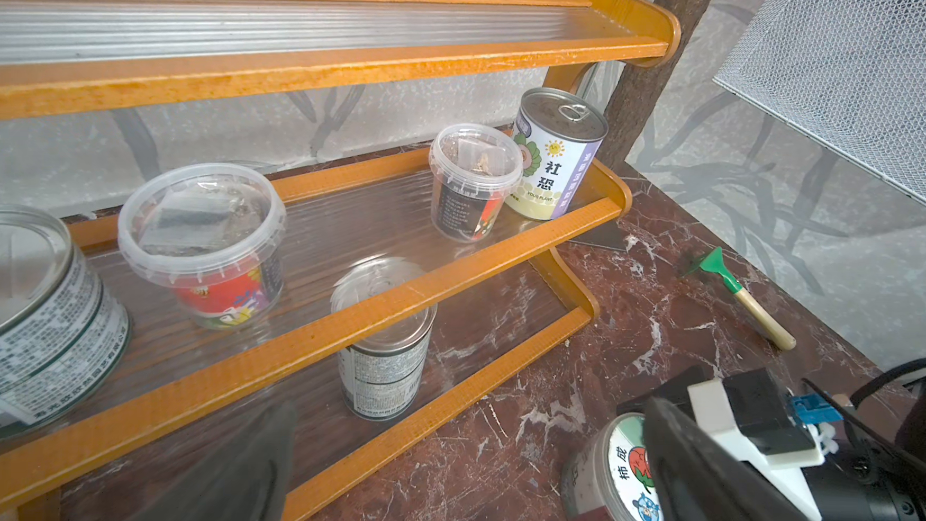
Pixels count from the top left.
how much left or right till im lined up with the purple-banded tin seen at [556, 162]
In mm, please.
right 73
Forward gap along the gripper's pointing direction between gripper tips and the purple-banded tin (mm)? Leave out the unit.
210
